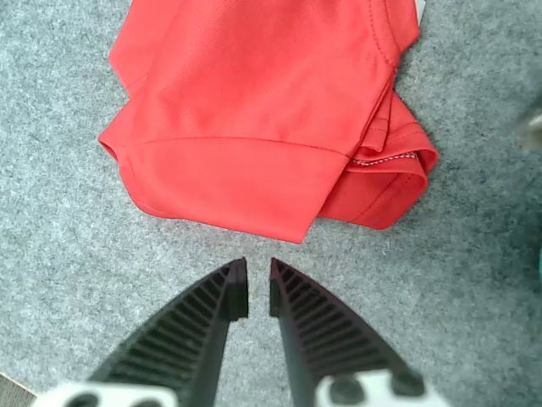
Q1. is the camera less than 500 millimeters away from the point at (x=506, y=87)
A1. Yes

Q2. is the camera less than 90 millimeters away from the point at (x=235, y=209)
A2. No

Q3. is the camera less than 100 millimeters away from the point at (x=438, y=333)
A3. No

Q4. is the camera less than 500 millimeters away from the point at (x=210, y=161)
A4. Yes

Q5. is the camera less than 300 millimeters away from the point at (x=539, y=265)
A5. Yes

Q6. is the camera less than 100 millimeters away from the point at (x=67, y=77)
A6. No

